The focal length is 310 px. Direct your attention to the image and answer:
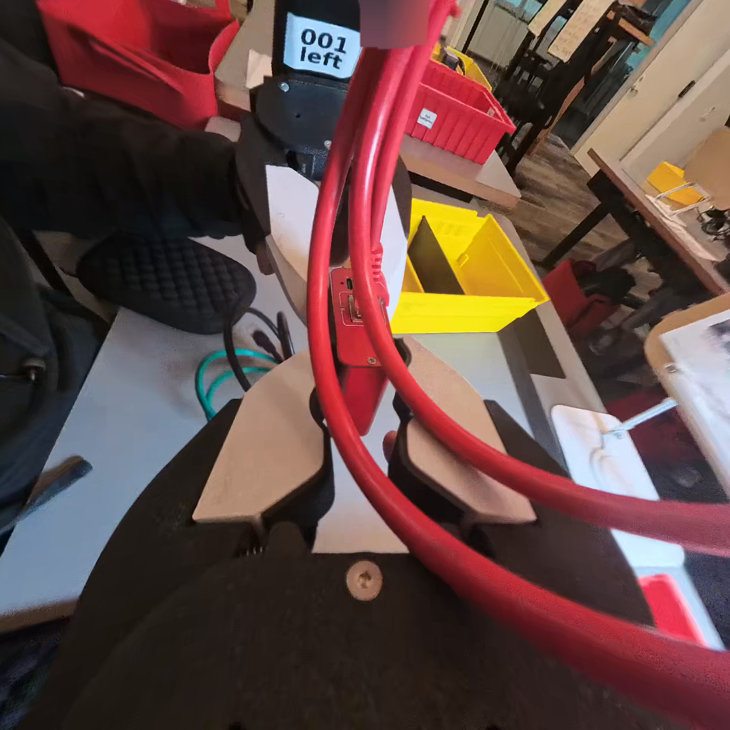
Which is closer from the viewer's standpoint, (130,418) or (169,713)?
(169,713)

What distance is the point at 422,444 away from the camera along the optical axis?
7.9 centimetres

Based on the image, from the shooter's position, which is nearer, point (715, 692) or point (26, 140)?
point (715, 692)

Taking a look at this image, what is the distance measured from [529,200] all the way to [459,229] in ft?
10.82

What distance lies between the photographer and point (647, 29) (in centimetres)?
223.6

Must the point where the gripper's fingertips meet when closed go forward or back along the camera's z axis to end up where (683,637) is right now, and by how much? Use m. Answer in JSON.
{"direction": "forward", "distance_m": 0.132}

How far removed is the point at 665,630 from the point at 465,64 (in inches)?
59.22

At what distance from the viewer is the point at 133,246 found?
37.3 centimetres

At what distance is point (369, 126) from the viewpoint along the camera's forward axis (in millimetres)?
80

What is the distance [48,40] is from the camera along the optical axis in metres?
0.56

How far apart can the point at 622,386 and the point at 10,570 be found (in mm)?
2516

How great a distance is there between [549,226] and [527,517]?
11.927ft

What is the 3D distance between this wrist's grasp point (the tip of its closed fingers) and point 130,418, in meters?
0.28

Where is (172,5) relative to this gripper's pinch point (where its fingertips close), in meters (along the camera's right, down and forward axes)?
(-0.481, -0.889, 0.620)

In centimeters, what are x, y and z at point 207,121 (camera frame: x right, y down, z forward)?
(-31.7, -49.2, 61.8)

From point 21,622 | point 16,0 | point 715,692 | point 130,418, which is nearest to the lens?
point 715,692

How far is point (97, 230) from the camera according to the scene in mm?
317

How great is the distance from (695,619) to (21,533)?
28.88 inches

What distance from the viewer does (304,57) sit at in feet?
0.54

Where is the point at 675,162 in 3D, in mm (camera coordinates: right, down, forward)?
(3938, -2568, 3885)

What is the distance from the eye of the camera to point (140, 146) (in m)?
0.26

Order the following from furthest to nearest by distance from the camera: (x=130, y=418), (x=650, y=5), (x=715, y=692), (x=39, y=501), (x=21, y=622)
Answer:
(x=650, y=5)
(x=130, y=418)
(x=39, y=501)
(x=21, y=622)
(x=715, y=692)

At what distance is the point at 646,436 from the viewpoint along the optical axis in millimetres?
1470

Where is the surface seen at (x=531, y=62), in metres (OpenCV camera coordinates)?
(1.620, -2.950, 2.983)

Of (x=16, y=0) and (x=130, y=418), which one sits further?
(x=16, y=0)

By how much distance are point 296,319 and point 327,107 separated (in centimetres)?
27.4

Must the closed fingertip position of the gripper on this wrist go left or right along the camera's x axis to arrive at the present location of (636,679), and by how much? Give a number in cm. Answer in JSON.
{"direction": "right", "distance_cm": 3.4}
